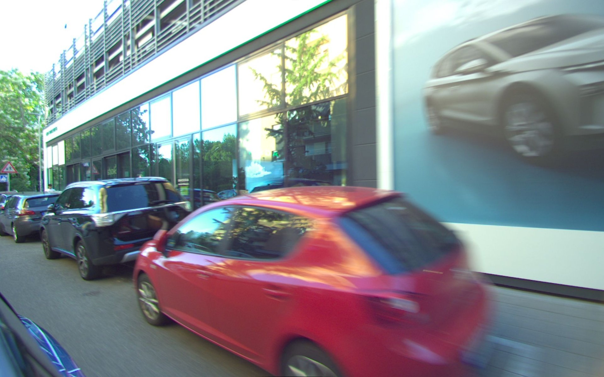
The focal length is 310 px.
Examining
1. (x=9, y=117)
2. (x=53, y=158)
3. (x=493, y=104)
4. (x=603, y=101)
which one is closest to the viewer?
(x=603, y=101)

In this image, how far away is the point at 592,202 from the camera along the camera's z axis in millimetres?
3533

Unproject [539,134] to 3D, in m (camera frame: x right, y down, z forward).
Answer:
(2.97, -0.64, 3.86)

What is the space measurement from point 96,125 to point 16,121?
24548mm

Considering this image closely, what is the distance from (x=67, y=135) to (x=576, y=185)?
23.2m

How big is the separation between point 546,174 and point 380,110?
2.39 metres

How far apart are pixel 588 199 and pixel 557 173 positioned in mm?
404

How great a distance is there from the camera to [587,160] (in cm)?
355

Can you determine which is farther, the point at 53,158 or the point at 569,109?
the point at 53,158

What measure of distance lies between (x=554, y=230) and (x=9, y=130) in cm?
4027

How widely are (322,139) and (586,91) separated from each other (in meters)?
25.2

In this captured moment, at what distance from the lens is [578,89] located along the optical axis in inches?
142

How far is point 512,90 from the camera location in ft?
13.1

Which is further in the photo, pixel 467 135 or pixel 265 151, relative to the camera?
pixel 265 151

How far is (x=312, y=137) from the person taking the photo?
89.6 feet

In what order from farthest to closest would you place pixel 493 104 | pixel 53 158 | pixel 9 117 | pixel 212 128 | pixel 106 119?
pixel 9 117 → pixel 53 158 → pixel 106 119 → pixel 212 128 → pixel 493 104

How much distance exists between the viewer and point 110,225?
4.90 meters

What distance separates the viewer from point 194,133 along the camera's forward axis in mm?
9366

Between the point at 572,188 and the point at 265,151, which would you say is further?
the point at 265,151

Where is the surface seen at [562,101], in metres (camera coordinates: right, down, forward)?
(3.11, -0.98, 3.68)

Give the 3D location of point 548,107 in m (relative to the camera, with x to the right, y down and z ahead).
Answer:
(3.01, -0.93, 3.77)

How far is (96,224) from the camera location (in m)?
4.85

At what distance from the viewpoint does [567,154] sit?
3.66 metres
